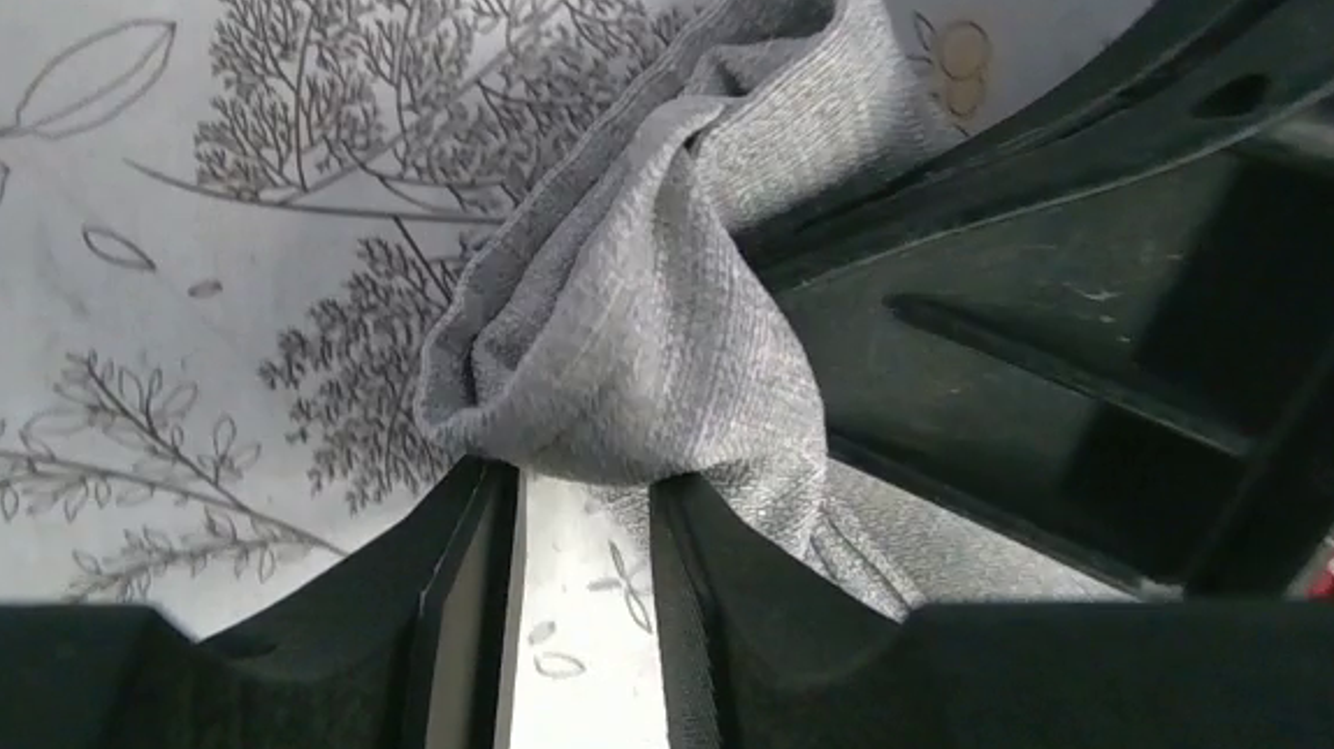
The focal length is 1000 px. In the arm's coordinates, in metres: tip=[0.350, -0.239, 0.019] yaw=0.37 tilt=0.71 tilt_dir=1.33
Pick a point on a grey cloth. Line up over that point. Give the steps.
Grey cloth: at (613, 362)
Where the gripper would land: (556, 430)
Offset right in the image ≈ -0.007 m (measured in the arm's xy plane; from this camera angle, the point appears right of the landing spot)
Offset up in the image ≈ 0.023 m
Image right, in the arm's axes = (cos(yaw), sin(yaw)) = (cos(0.37), sin(0.37)) = (0.932, 0.362)
Image up, in the arm's axes = (-sin(yaw), cos(yaw)) = (-0.362, 0.932)
Move = offset right × image right + offset up × image up = -0.007 × (0.932, 0.362) + 0.023 × (-0.362, 0.932) = (-0.015, 0.019) m
Goal = tip + move = (0.350, -0.239) + (-0.015, 0.019) = (0.335, -0.220) m
Distance to move = √((-0.015)² + 0.019²) = 0.024 m
Lined up before moving (within 0.02 m)? 0.024 ≥ 0.02, so no
